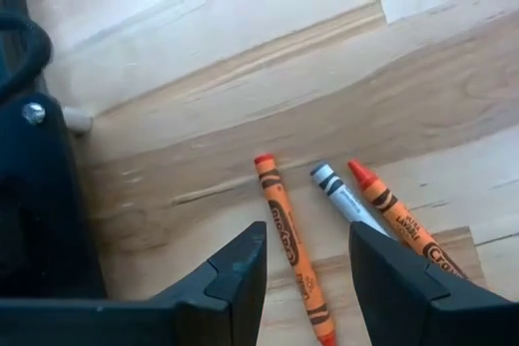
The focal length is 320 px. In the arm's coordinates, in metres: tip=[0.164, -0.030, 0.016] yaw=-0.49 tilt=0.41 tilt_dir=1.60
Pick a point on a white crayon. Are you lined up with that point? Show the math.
White crayon: pixel (327, 180)
Spot straight below the gripper: (321, 226)
Error right in the picture ≈ 0.003 m
Error up in the picture ≈ 0.020 m
Picture right, in the arm's axes = (cos(yaw), sin(yaw)) = (cos(-0.49), sin(-0.49)) = (0.882, -0.471)
Picture up, in the arm's axes = (-sin(yaw), cos(yaw)) = (0.471, 0.882)
Move = error right · picture right + error up · picture up = 0.003 · (0.882, -0.471) + 0.020 · (0.471, 0.882) = (0.012, 0.016) m
Goal = tip + move = (0.164, -0.030) + (0.012, 0.016) = (0.176, -0.014) m
Distance to move = √(0.012² + 0.016²) = 0.02000 m
Lined up (within 0.02 m)? 0.02000 ≥ 0.02, so no
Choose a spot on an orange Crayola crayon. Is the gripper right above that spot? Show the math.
Orange Crayola crayon: pixel (276, 197)
Spot straight below the gripper: (321, 226)
Error right in the picture ≈ -0.019 m
Error up in the picture ≈ 0.012 m
Picture right, in the arm's axes = (cos(yaw), sin(yaw)) = (cos(-0.49), sin(-0.49)) = (0.882, -0.471)
Picture up, in the arm's axes = (-sin(yaw), cos(yaw)) = (0.471, 0.882)
Move = error right · picture right + error up · picture up = -0.019 · (0.882, -0.471) + 0.012 · (0.471, 0.882) = (-0.011, 0.020) m
Goal = tip + move = (0.164, -0.030) + (-0.011, 0.020) = (0.153, -0.010) m
Distance to move = √((-0.011)² + 0.020²) = 0.023 m
Lined up (within 0.02 m)? 0.023 ≥ 0.02, so no
